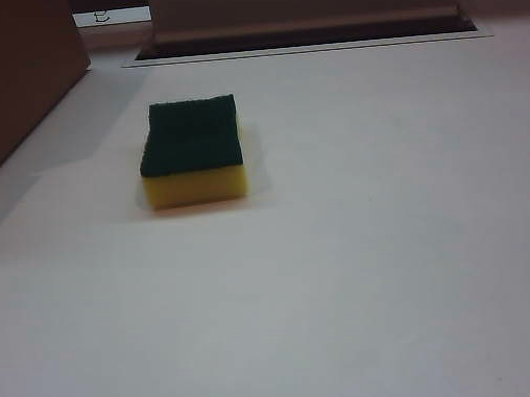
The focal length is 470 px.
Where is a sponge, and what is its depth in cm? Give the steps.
Position in the image: (193, 158)
Edges: (142, 158), (239, 144)
Apparent size = sqrt((239 - 142)^2 + (158 - 144)^2) = 98 px
Physical size ≈ 6.8 cm
Distance from the camera = focal length * physical size / apparent size = 470 * 6.8 / 98 = 32.6 cm
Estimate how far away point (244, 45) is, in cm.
55.4
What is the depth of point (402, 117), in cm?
38.5
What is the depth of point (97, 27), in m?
0.67
